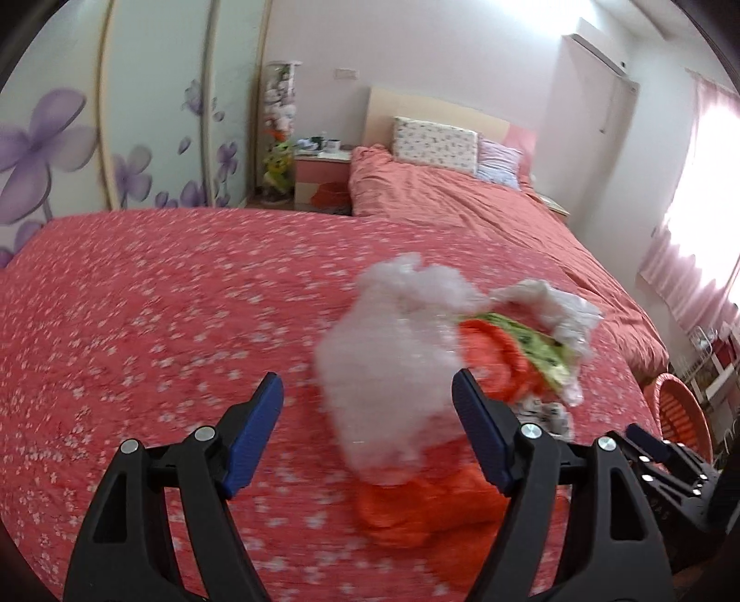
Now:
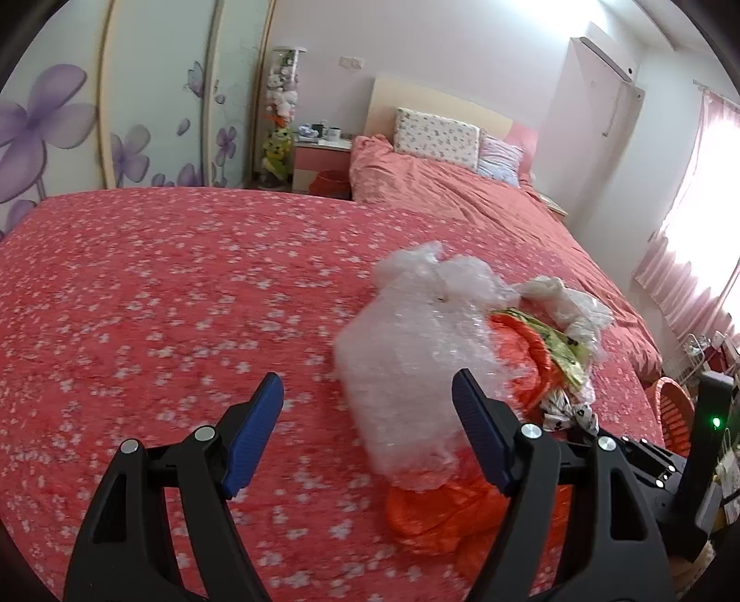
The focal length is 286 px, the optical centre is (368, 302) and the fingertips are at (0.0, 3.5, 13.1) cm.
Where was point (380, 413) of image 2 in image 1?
[354, 414]
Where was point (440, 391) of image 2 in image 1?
[407, 393]
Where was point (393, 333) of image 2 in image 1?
[366, 341]
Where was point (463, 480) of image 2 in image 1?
[435, 479]
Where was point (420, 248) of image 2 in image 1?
[396, 260]
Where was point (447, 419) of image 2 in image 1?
[412, 419]
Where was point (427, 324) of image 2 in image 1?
[397, 332]
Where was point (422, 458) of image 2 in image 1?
[389, 455]
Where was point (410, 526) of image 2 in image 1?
[379, 519]
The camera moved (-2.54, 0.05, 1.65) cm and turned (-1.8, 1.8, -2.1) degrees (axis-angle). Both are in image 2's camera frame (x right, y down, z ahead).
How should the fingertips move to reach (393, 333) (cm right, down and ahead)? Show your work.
Same point in image 1: (366, 341)
Lens distortion: small
With the camera's turn undone = (366, 341) rotated by (1.8, -1.8, 2.1) degrees = (356, 332)
Parallax in x = 356 − 393 = -37 px
Pixels from centre = 356 − 368 = -12 px
Depth = (focal length × move right − pixels from centre × move ahead) ÷ parallax = (286 × (-2.54) − (-12) × 1.65) ÷ (-37) = (-726.44 − (-19.8)) ÷ (-37) = -706.64 ÷ (-37) = 19.1 cm
Right of the camera = (x − centre x) × depth ÷ focal length = (393 − 368) × 19.1 ÷ 286 = 1.7 cm
Down from the camera = (y − centre y) × depth ÷ focal length = (333 − 302) × 19.1 ÷ 286 = 2.1 cm
Offset = (right, down, depth) − fingertips = (1.7, 2.1, 19.1) − (0.0, 3.5, 13.1) = (1.7, -1.4, 6.0) cm
Between the fingers? no
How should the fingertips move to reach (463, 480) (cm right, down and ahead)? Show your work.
Same point in image 1: (435, 479)
Lens distortion: too large to triangulate
Depth by eye ≈ 13.6 cm
Right of the camera ≈ 5.5 cm
Down from the camera ≈ 10.3 cm
Offset = (right, down, depth) − fingertips = (5.5, 10.3, 13.6) − (0.0, 3.5, 13.1) = (5.5, 6.8, 0.5) cm
Between the fingers? no
